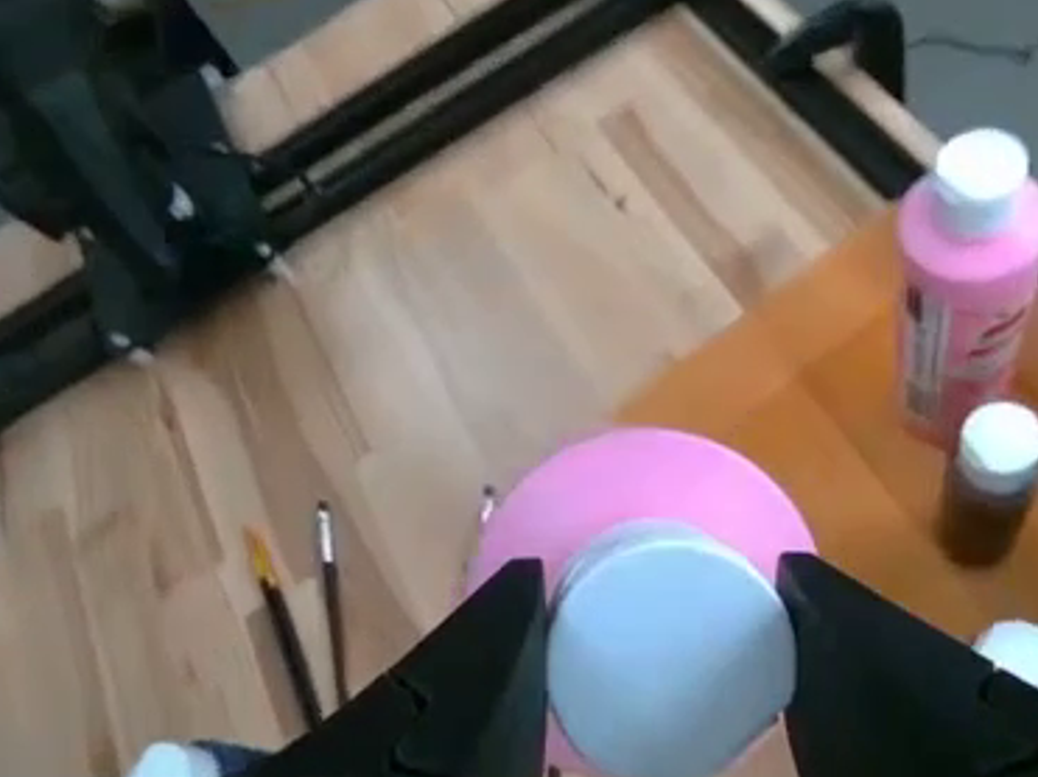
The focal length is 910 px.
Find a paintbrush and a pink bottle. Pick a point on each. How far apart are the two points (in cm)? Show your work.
Paintbrush: at (253, 543), depth ≈ 49.7 cm
Pink bottle: at (975, 213), depth ≈ 28.5 cm
Gap in the image plane ≈ 33.2 cm
Depth gap = 49.7 - 28.5 = 21.2 cm
Distance = √(gap in the image plane² + depth gap²) = √(33.2² + 21.2²) = 39.4 cm
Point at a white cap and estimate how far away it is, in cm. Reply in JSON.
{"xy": [1019, 644], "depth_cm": 27.9}
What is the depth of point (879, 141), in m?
0.485
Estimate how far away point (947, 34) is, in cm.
156.8
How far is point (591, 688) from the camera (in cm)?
9.4
